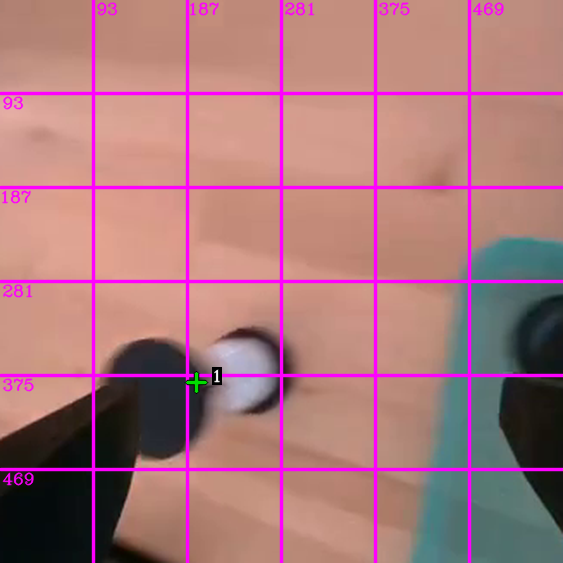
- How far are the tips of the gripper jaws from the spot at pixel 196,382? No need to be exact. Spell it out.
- ten centimetres
